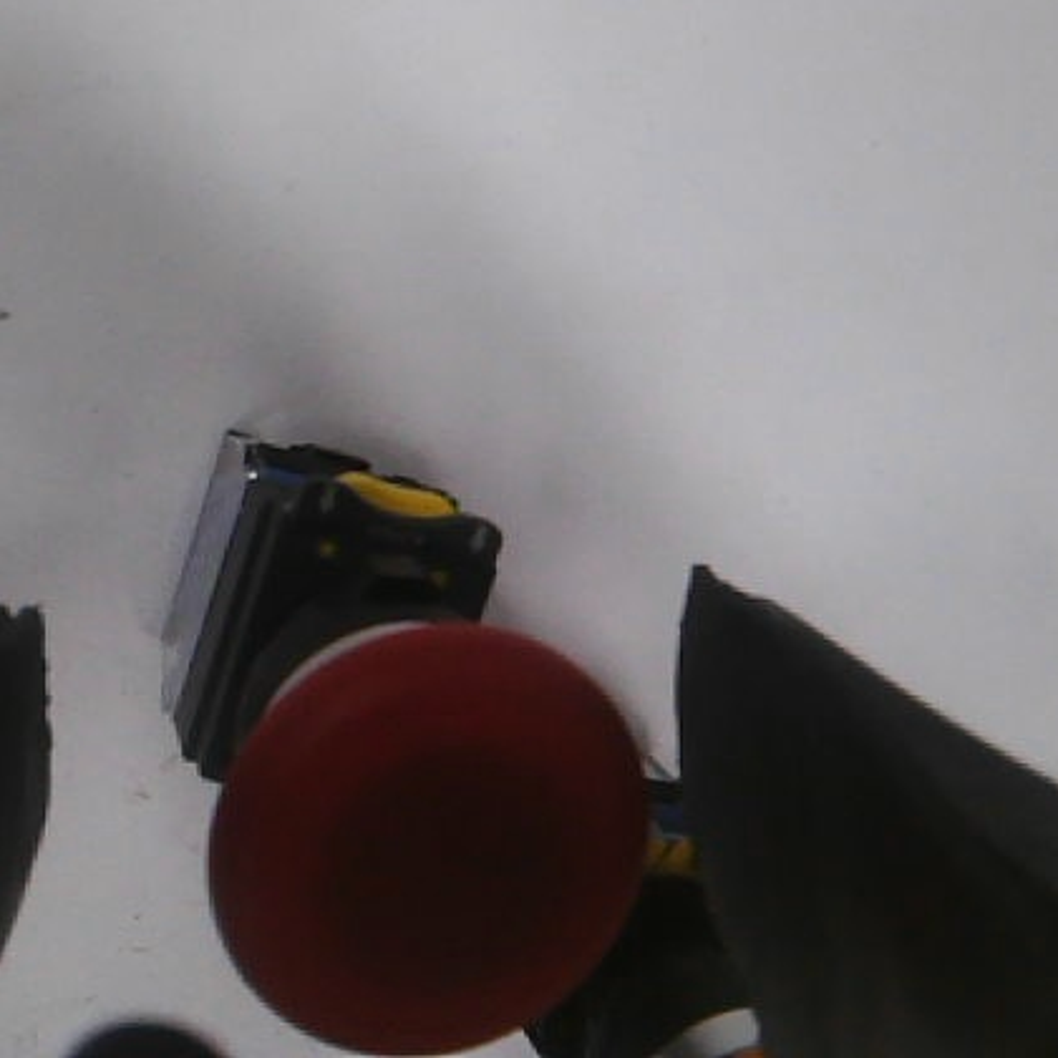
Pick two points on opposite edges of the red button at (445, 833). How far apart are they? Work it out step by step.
True size ≈ 3.8 cm
Opposite edges: (226, 943), (632, 740)
Apparent size = √((632 − 226)² + (943 − 740)²) = 454 px
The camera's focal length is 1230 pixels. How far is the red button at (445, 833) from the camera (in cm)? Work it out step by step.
Distance from the camera = focal length × true size ÷ apparent size = 1230 × 3.8 ÷ 454 = 10.3 cm
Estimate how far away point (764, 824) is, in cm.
10.8
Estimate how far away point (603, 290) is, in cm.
17.9
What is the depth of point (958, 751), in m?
0.09
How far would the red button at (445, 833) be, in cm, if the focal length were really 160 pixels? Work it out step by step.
Distance from the camera = focal length × true size ÷ apparent size = 160 × 3.8 ÷ 454 = 1.3 cm
